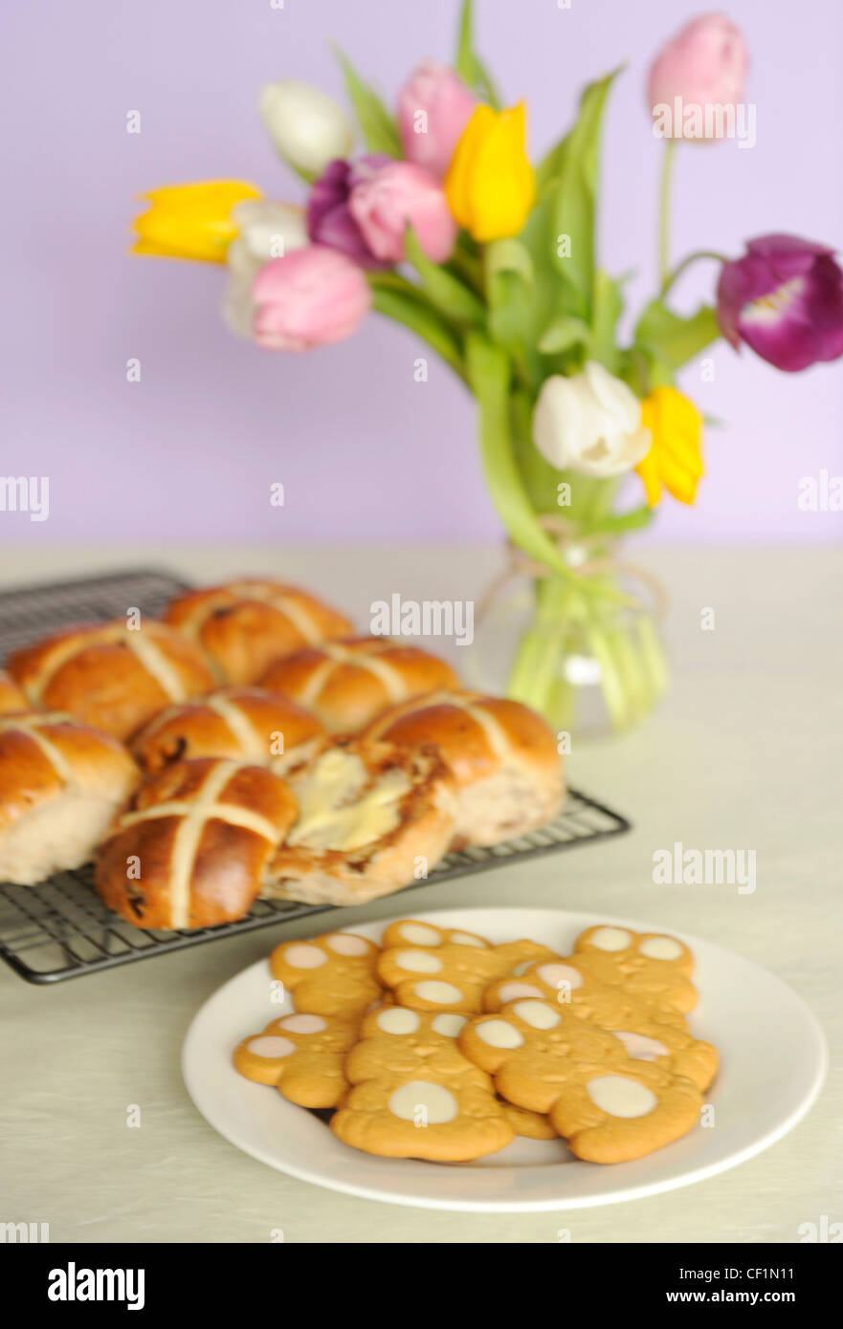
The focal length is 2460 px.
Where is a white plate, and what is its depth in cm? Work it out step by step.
Location: (528, 1169)
Opposite edges: (193, 1100), (821, 1069)
Span in the image = sqrt((821 - 193)**2 + (1100 - 1069)**2) = 629 px
Real span ~ 24.0 cm
Depth = focal length * real span / span in the image = 2460 * 24.0 / 629 = 93.9 cm
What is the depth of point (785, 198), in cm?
165.9
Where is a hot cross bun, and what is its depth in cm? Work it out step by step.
Location: (194, 845)
Opposite edges: (106, 904), (282, 782)
Span in the image = sqrt((282 - 106)**2 + (904 - 782)**2) = 214 px
Real span ~ 9.2 cm
Depth = focal length * real span / span in the image = 2460 * 9.2 / 214 = 105.8 cm
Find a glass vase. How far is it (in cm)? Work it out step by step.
Location: (576, 649)
Opposite edges: (475, 637), (665, 661)
Span in the image = sqrt((665 - 475)**2 + (661 - 637)**2) = 192 px
Real span ~ 10.3 cm
Depth = focal length * real span / span in the image = 2460 * 10.3 / 192 = 132.0 cm
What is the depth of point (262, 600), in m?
1.323
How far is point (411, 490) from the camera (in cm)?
174.5
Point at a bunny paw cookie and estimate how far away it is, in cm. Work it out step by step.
Location: (581, 1080)
Opposite edges: (467, 1022), (682, 1134)
Span in the image = sqrt((682 - 467)**2 + (1134 - 1022)**2) = 242 px
Real span ~ 9.3 cm
Depth = focal length * real span / span in the image = 2460 * 9.3 / 242 = 94.5 cm
